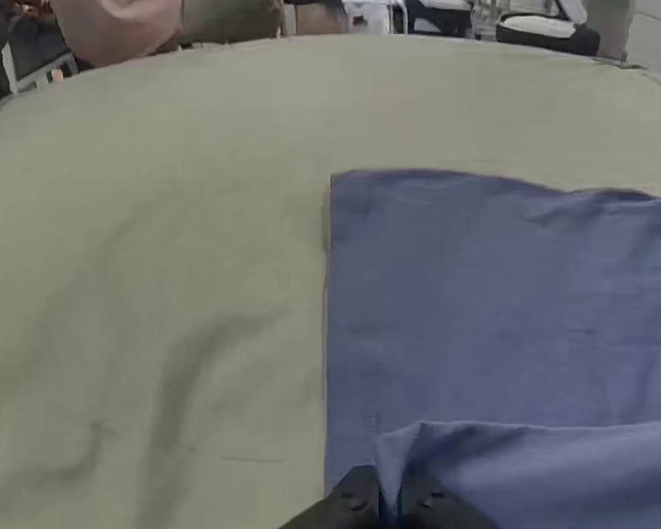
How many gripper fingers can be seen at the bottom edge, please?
Two.
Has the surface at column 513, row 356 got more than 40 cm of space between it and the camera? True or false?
false
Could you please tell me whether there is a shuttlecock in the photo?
No, there isn't.
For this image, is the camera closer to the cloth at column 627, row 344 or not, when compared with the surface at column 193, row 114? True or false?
true
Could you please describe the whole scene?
A dark gripper holds the edge of a blue cloth, which is partly folded over on a surface covered in pale beige-green fabric. The covering has some wrinkles on the left. Beyond the far edge is a cluttered background with several partly visible objects.
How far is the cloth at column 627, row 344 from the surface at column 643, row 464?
Roughly 6.2 cm.
